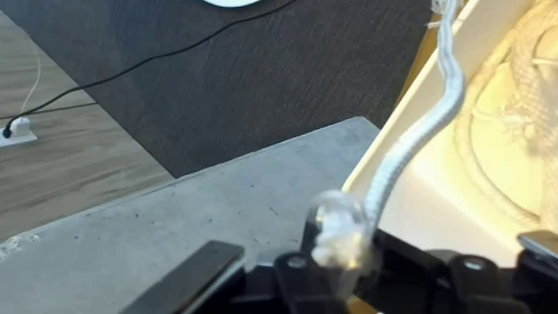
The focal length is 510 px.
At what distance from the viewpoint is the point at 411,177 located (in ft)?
1.932

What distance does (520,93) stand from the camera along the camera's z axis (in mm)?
529

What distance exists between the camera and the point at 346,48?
1491mm

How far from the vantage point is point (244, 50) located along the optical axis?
5.556 feet

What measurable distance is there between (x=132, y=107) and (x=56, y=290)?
1533 mm

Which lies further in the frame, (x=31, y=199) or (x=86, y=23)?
(x=86, y=23)

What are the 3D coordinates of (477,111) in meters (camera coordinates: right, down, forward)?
(0.208, -0.047, 0.555)

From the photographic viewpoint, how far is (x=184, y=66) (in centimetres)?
184.7

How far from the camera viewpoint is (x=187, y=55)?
1830mm

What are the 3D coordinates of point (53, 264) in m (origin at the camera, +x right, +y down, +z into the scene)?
(-0.278, 0.132, 0.603)

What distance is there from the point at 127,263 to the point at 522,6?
1.752ft

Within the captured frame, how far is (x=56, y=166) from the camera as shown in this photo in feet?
5.635

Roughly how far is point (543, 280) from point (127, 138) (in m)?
2.012

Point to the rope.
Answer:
[420, 132]

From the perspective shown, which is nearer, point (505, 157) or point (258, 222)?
point (505, 157)

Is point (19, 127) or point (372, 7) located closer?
point (372, 7)

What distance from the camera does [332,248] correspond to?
142 millimetres

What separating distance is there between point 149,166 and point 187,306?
1880 millimetres
